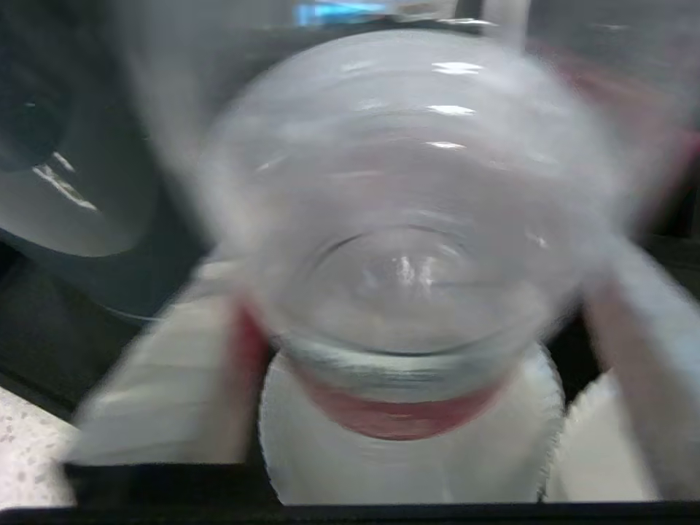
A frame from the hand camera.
[request] how far behind the spot at column 53, row 87, depth-wise, is the spot at column 76, row 354, in inches?
[reply] 4.1 inches
[request] how far behind the spot at column 44, row 181, depth-wise, is the spot at column 122, row 307, in inches?
[reply] 2.5 inches
[request] how far behind the spot at column 59, row 105, depth-wise, is the spot at column 144, row 218, in inches?
[reply] 1.4 inches
[request] Camera-to-spot at column 134, row 297 range, in inches?
[reply] 7.0 inches
